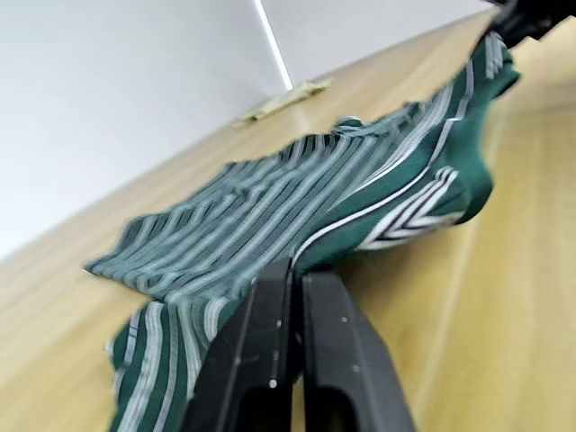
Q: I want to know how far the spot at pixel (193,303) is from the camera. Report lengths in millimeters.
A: ~174 mm
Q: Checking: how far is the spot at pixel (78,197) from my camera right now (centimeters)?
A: ~62.7 cm
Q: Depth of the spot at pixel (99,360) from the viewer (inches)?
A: ~7.6 in
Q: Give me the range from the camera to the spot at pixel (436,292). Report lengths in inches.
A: ~5.4 in
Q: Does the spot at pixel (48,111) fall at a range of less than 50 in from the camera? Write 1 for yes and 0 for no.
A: 1
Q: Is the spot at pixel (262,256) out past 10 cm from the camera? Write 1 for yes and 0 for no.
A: 1
